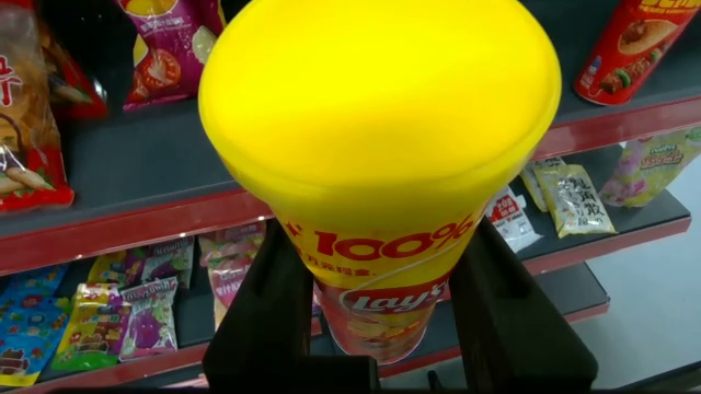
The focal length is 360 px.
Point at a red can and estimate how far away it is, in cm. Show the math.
Pixel: (648, 22)
Edges: (609, 24), (659, 62)
Size in pixels = √((659 − 609)² + (62 − 24)²) = 63 px
Physical size ≈ 6.6 cm
Depth = focal length × physical size ÷ size in pixels = 360 × 6.6 ÷ 63 = 37.7 cm
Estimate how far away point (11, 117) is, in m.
0.341
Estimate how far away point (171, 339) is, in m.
0.658
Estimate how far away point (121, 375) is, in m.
0.658
